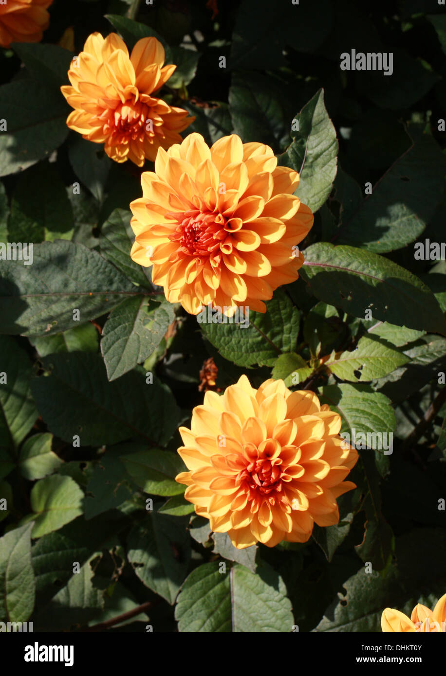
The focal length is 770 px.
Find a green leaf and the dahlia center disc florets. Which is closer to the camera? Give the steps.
Green leaf: pixel (102, 402), depth ≈ 50.4 cm
Dahlia center disc florets: pixel (198, 232), depth ≈ 37.3 cm
Compare the depths: 37.3 < 50.4
Closer: dahlia center disc florets
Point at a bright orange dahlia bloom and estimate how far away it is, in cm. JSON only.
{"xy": [219, 223], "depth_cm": 37.5}
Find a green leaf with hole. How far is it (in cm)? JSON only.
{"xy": [312, 152], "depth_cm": 42.1}
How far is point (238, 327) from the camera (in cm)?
43.2
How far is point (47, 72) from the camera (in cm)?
50.4
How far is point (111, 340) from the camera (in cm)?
42.1
